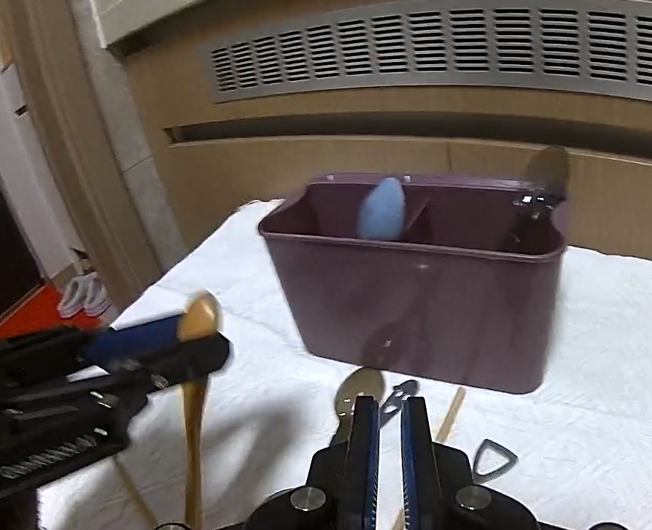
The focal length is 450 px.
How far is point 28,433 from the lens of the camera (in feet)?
0.338

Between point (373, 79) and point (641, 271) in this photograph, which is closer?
point (641, 271)

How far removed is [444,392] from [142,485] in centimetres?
21.4

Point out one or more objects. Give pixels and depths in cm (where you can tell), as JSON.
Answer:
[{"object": "metal spoon", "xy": [357, 387]}, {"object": "bottle opener", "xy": [494, 461], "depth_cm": 22.1}]

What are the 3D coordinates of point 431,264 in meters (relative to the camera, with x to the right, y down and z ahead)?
(0.054, 0.000, 0.228)

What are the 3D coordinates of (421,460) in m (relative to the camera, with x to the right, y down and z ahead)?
(0.019, 0.040, 0.085)

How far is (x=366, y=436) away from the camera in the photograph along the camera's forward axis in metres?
0.094

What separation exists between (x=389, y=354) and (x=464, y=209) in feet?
0.350

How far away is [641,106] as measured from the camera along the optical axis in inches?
10.32

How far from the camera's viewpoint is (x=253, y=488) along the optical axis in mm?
245

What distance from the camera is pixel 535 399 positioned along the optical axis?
0.246m

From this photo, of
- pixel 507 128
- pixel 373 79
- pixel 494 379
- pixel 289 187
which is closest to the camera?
pixel 494 379

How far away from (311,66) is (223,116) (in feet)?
0.527

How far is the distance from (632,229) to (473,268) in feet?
0.692

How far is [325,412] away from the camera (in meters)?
0.282

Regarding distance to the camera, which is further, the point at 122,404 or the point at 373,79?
the point at 373,79

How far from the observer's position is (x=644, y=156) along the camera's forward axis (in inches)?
11.39

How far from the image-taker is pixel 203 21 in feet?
1.542
